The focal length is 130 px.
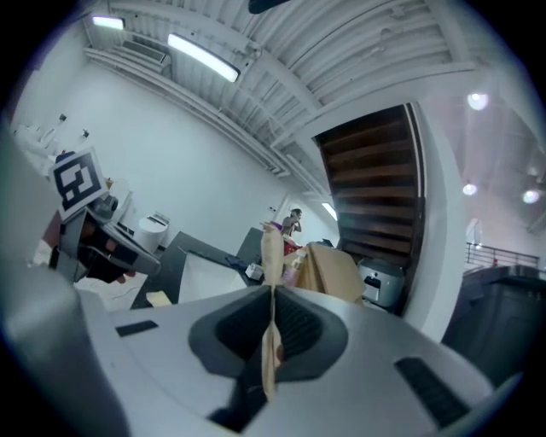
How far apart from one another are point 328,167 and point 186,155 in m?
2.431

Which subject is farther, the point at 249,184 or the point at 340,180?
the point at 249,184

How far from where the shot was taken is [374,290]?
0.915 m

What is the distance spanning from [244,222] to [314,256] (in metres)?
2.316

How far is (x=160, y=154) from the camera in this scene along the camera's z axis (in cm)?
164.8

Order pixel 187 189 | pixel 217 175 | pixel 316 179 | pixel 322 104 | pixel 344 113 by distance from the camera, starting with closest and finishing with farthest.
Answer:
pixel 344 113, pixel 322 104, pixel 187 189, pixel 217 175, pixel 316 179

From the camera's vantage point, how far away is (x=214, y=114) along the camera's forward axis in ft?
5.827

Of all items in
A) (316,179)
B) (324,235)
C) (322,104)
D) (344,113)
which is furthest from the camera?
(324,235)

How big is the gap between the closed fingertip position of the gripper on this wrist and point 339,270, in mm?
525

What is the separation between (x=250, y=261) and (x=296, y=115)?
208.6 cm

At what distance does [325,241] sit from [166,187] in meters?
2.642

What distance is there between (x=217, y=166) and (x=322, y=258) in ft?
8.082

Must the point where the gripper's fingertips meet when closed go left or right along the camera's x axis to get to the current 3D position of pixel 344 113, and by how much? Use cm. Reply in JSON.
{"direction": "right", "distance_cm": 78.8}

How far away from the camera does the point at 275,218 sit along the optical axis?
305.5 centimetres

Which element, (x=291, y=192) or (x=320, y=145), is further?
(x=291, y=192)

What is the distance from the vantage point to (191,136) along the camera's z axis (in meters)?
1.889

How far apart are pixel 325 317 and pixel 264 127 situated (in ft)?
8.959

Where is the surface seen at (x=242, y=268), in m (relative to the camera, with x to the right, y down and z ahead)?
(-0.196, 0.302, 0.757)

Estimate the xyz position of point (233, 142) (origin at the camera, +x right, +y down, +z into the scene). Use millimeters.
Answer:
(-836, -1579, 2327)

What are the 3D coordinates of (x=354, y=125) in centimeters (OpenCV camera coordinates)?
(105.6, -123.9, 131.7)

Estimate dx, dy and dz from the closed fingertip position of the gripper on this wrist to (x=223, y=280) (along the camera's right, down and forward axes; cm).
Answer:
(-27.1, 27.6, 52.6)

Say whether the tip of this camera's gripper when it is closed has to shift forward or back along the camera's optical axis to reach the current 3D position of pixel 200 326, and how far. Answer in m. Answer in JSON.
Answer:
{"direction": "back", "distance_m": 0.064}

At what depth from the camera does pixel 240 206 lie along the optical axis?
8.427 ft

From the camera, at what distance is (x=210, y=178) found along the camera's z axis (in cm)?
219.0

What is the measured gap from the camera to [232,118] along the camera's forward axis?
213.1 centimetres

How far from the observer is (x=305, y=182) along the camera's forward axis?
285.7 centimetres

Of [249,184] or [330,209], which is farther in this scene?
[330,209]
